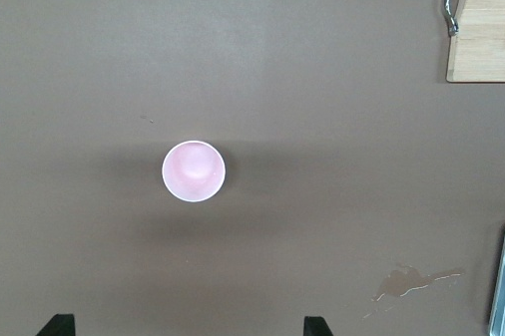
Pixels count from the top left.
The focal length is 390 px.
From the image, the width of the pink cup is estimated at nine centimetres.
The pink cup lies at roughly fifty-five centimetres from the camera.
